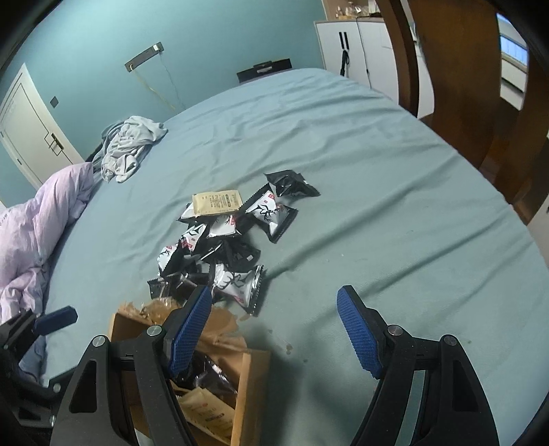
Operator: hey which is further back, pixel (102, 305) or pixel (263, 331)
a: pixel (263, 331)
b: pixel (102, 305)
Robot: b
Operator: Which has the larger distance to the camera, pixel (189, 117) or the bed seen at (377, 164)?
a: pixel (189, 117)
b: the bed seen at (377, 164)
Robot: a
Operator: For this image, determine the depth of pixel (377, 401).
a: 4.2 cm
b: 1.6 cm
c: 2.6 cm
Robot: a
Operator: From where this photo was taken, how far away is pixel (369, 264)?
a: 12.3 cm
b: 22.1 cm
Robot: b
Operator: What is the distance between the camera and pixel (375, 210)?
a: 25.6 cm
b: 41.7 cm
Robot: a
